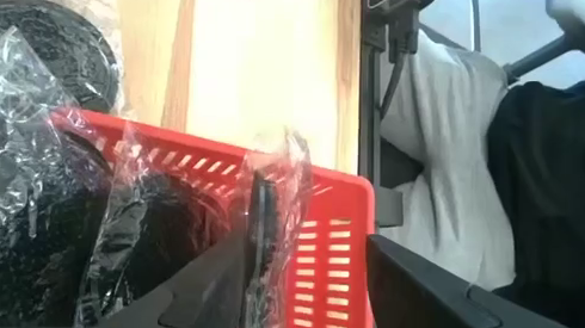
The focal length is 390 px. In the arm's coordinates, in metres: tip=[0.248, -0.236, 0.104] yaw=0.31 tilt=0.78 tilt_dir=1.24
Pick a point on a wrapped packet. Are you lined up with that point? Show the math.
Wrapped packet: pixel (266, 253)
Going straight down, the gripper lands at: (184, 268)
Gap right in the picture ≈ -0.013 m (as if seen from straight overhead; perspective puts the point's pixel right of the landing spot)
Gap up in the picture ≈ 0.000 m
Picture right, in the arm's axes = (cos(yaw), sin(yaw)) = (cos(0.31), sin(0.31)) = (0.952, 0.305)
Picture up, in the arm's axes = (-sin(yaw), cos(yaw)) = (-0.305, 0.952)
Move = gap right * picture right + gap up * picture up = -0.013 * (0.952, 0.305) + 0.000 * (-0.305, 0.952) = (-0.012, -0.004) m
Goal = tip + move = (0.248, -0.236) + (-0.012, -0.004) = (0.236, -0.240) m
Length of the move = sqrt((-0.012)^2 + (-0.004)^2) = 0.013 m
Lined up (within 0.02 m)? 0.013 < 0.02, so yes
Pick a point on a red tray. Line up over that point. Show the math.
Red tray: pixel (326, 235)
Going straight down, the gripper lands at: (184, 268)
Gap right in the picture ≈ 0.071 m
Gap up in the picture ≈ 0.018 m
Picture right, in the arm's axes = (cos(yaw), sin(yaw)) = (cos(0.31), sin(0.31)) = (0.952, 0.305)
Picture up, in the arm's axes = (-sin(yaw), cos(yaw)) = (-0.305, 0.952)
Move = gap right * picture right + gap up * picture up = 0.071 * (0.952, 0.305) + 0.018 * (-0.305, 0.952) = (0.062, 0.039) m
Goal = tip + move = (0.248, -0.236) + (0.062, 0.039) = (0.310, -0.197) m
Length of the move = sqrt(0.062^2 + 0.039^2) = 0.073 m
Lined up already (within 0.02 m)? 0.073 >= 0.02, so no
